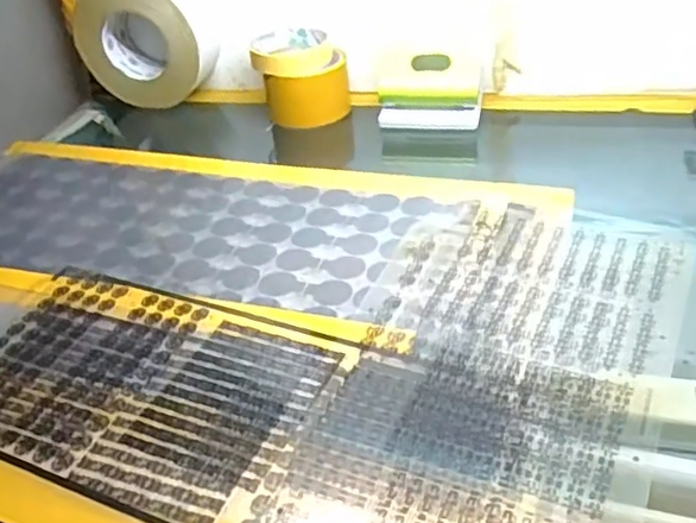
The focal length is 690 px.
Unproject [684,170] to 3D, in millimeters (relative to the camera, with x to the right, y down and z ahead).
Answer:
(341, -92, 698)

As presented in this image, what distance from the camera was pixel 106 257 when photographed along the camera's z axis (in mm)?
549

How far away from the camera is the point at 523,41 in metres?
0.717

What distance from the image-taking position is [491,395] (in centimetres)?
39.2

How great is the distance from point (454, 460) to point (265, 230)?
26.6 centimetres

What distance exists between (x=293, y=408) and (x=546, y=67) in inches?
19.55

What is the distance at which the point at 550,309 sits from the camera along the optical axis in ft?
1.473

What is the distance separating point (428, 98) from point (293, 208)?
20.7 centimetres

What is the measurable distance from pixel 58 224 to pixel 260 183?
178 mm

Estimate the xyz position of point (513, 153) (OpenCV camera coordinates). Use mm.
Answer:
(183, -118, 761)

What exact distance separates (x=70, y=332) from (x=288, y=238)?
173 mm

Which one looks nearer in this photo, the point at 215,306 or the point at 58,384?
the point at 58,384

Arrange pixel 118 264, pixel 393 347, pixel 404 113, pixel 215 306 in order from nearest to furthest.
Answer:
1. pixel 393 347
2. pixel 215 306
3. pixel 118 264
4. pixel 404 113

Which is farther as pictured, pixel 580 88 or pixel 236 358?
pixel 580 88

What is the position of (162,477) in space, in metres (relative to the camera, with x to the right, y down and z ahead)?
(-0.099, 0.115, 0.367)

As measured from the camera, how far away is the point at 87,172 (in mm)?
669

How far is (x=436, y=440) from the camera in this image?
36.8cm

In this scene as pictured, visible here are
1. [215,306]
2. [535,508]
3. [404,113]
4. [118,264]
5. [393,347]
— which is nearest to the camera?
[535,508]

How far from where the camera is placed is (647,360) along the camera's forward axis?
1.333 ft

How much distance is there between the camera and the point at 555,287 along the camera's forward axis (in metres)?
0.467

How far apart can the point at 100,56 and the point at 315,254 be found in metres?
0.410

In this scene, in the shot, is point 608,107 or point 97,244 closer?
point 97,244

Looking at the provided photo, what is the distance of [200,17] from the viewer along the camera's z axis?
757 mm
